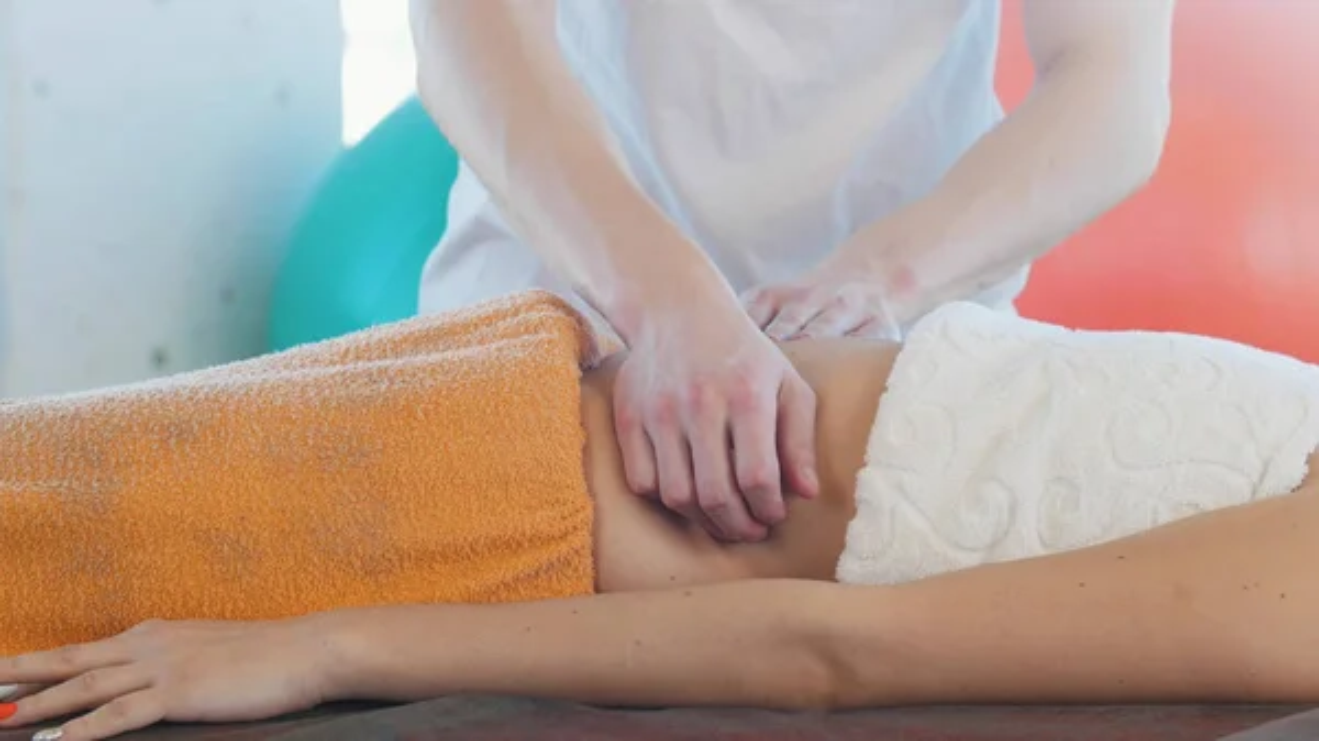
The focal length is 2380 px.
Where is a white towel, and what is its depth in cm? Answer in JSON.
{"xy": [1067, 440], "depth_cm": 112.3}
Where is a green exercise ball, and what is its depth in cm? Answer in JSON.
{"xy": [366, 234], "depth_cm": 206.1}
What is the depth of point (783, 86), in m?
1.62
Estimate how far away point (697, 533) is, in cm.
118.6
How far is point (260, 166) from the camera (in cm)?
223.6
